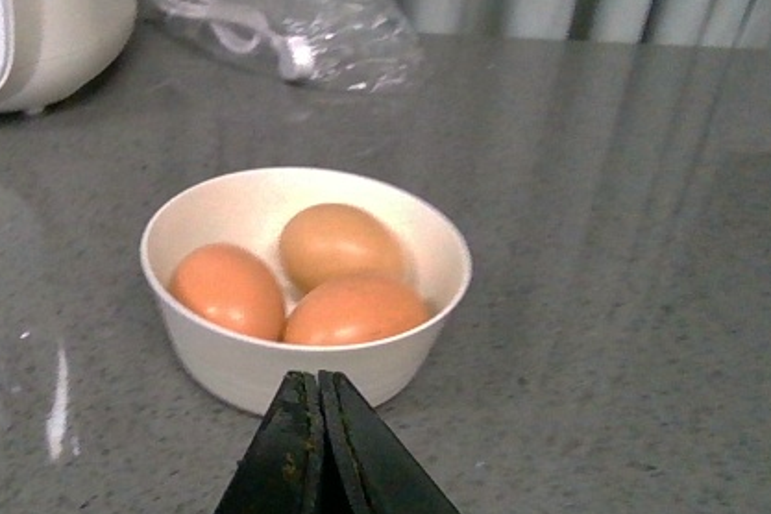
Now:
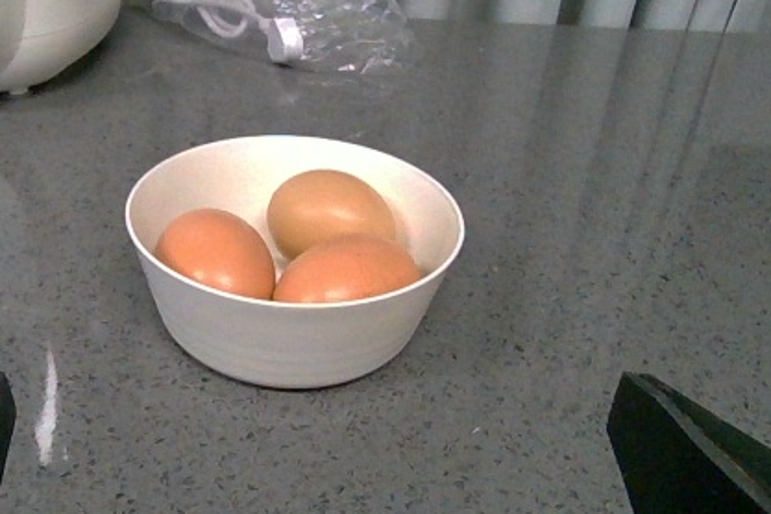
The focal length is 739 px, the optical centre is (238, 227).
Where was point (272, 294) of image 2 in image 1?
[282, 334]
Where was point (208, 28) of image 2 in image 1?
[220, 44]
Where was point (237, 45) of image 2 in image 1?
[249, 61]
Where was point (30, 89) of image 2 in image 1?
[46, 108]
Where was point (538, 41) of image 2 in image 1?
[548, 58]
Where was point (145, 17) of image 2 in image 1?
[158, 30]
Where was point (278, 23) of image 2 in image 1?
[289, 41]
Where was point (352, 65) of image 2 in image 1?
[362, 84]
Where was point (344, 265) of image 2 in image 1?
[352, 304]
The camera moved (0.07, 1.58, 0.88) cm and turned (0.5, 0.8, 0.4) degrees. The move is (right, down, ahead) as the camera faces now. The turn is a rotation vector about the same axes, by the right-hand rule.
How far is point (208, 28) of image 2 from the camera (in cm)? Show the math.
Match in image 1: (220, 44)
Lens distortion: small
Without the rotation = (220, 44) rotated by (-0.5, -0.8, -0.4) degrees = (208, 51)
Parallax in y = 51 - 28 = 23 px
Pixels from centre = 51 - 227 = -176 px
Depth = (focal length × move down - pixels from centre × move ahead) / parallax = (739 × 1.58 - (-176) × 0.88) / 23 = (1167.62 - (-154.88)) / 23 = 1322.5 / 23 = 57.5 cm
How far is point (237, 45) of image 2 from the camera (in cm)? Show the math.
Match in image 1: (249, 61)
Lens distortion: small
Without the rotation = (249, 61) rotated by (-0.5, -0.8, -0.4) degrees = (238, 68)
Parallax in y = 68 - 45 = 23 px
Pixels from centre = 68 - 227 = -159 px
Depth = (focal length × move down - pixels from centre × move ahead) / parallax = (739 × 1.58 - (-159) × 0.88) / 23 = (1167.62 - (-139.92)) / 23 = 1307.54 / 23 = 56.8 cm
